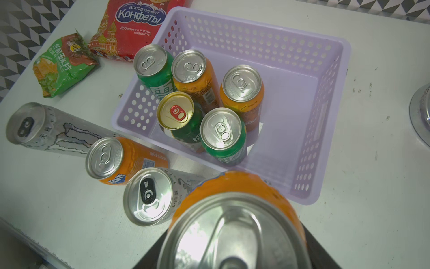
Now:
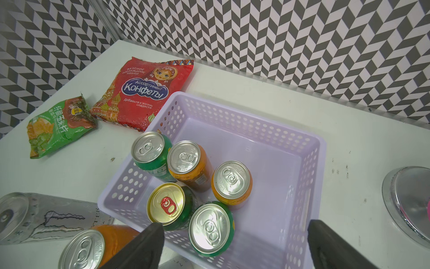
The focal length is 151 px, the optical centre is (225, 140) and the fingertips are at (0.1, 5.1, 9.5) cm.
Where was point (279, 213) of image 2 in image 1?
[291, 135]
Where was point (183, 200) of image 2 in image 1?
[192, 107]
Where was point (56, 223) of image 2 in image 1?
[77, 136]
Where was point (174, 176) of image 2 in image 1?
[181, 90]
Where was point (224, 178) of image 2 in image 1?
[234, 83]
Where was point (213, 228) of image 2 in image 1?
[224, 129]
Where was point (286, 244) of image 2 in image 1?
[299, 160]
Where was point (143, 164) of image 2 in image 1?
[147, 77]
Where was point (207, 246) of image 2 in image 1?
[219, 145]
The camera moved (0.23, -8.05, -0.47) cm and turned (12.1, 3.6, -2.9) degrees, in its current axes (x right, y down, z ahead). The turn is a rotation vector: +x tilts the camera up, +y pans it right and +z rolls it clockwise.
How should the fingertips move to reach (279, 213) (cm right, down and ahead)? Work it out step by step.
Same point in image 1: (291, 135)
Lens distortion: small, but non-square pixels can throw off triangulation
Depth ~ 30.5 cm
Right of the camera ~ 10.8 cm
Down from the camera ~ 13.9 cm
Offset = (right, down, depth) - fingertips = (10.8, 13.9, 30.5) - (0.1, 5.1, 9.5) = (10.7, 8.8, 21.0) cm
Between the fingers? no
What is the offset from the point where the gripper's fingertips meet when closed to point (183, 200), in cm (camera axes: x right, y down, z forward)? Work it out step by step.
Same point in image 1: (192, 107)
Lens distortion: small, but non-square pixels can throw off triangulation
Depth ~ 21.6 cm
Right of the camera ~ -6.0 cm
Down from the camera ~ 8.0 cm
Offset = (right, down, depth) - fingertips = (-6.0, 8.0, 21.6) - (0.1, 5.1, 9.5) = (-6.1, 2.9, 12.1) cm
Between the fingers? no
